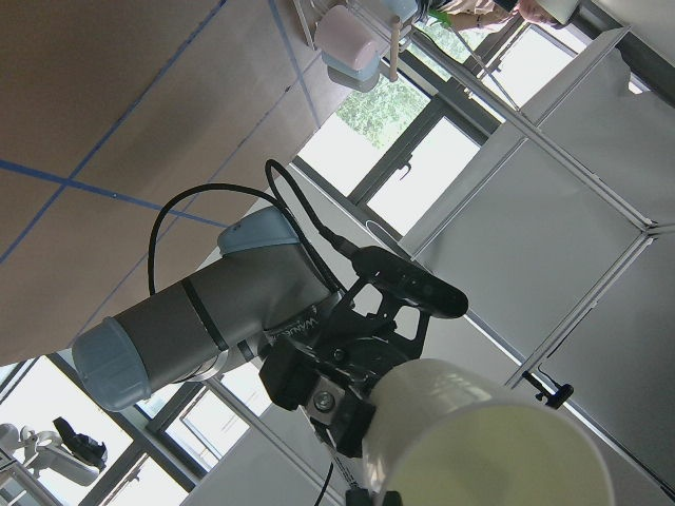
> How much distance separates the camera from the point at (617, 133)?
around 2.8 metres
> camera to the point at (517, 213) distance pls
around 2.7 metres
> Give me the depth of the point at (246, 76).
around 0.9 metres
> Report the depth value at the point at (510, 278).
around 2.7 metres
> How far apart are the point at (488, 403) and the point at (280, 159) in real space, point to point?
around 1.2 metres
